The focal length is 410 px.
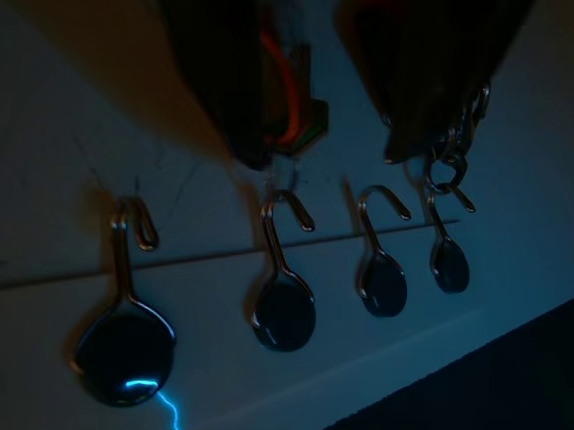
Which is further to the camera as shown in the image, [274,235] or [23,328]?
[274,235]

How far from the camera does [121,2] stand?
0.10m

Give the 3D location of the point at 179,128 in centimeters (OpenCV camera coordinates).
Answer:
(-2.8, -2.3, 10.6)

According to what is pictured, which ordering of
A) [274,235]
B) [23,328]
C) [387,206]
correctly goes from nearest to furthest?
[23,328]
[274,235]
[387,206]

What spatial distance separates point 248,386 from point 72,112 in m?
0.08

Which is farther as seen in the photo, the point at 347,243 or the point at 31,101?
the point at 347,243

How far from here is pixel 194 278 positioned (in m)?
0.10

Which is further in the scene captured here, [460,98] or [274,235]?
[274,235]

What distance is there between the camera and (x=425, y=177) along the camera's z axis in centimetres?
16.1

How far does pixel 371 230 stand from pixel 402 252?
0.02 metres

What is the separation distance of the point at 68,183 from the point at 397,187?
0.11 metres

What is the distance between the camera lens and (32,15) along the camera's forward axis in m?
0.09

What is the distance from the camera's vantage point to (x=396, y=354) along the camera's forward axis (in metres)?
0.14

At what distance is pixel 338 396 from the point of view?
4.86 inches

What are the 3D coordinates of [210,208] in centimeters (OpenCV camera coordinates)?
(-2.0, -0.2, 10.8)

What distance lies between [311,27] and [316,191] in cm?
6.0

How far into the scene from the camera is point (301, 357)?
0.383 ft

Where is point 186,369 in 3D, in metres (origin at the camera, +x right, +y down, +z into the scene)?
(-0.024, 0.037, 0.097)

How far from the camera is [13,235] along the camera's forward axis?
0.08 meters

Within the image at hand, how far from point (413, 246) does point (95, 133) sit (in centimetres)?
11.4

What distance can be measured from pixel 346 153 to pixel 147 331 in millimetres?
88

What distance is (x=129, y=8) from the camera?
4.05 inches

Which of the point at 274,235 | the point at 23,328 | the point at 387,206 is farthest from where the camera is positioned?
the point at 387,206
